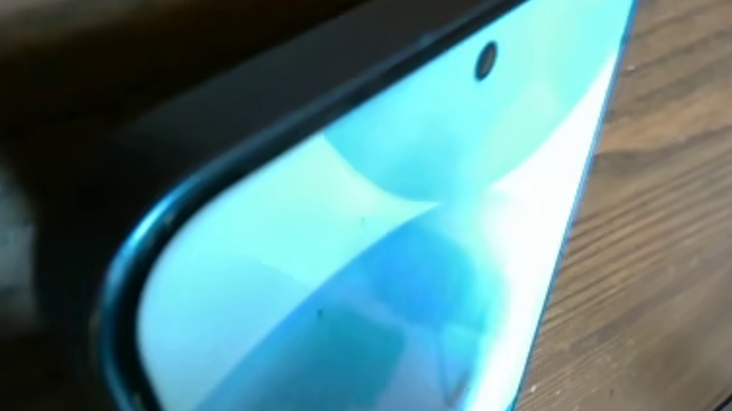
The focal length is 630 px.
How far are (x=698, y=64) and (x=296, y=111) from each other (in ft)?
0.31

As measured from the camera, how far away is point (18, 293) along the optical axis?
6.1cm

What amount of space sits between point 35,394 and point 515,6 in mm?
64

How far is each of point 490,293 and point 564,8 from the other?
0.04 meters

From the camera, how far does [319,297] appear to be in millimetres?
60

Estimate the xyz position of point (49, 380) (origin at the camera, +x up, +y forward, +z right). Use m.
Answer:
(-0.019, 0.069, -0.035)

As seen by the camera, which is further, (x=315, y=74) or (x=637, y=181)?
(x=637, y=181)

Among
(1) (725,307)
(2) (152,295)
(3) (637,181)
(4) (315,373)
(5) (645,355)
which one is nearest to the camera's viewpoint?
(2) (152,295)

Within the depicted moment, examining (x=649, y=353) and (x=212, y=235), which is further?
(x=649, y=353)

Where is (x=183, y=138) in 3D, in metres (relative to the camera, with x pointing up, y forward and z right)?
(0.005, 0.050, -0.014)

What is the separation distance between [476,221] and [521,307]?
0.03 meters

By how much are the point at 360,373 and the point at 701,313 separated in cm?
19.7

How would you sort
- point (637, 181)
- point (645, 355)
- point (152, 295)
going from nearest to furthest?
point (152, 295), point (637, 181), point (645, 355)

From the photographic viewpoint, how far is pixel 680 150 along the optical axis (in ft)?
0.43

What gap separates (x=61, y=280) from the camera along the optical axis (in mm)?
62

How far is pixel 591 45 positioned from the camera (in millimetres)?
72

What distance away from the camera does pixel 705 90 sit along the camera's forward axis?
12.2 centimetres

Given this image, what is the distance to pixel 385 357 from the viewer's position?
0.247 ft

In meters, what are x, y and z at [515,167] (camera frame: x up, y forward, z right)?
(0.004, 0.074, 0.018)

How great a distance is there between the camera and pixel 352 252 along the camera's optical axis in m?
0.06

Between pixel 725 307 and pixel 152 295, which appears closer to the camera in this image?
pixel 152 295

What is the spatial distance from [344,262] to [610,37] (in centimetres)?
4.3

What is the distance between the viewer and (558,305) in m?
0.14
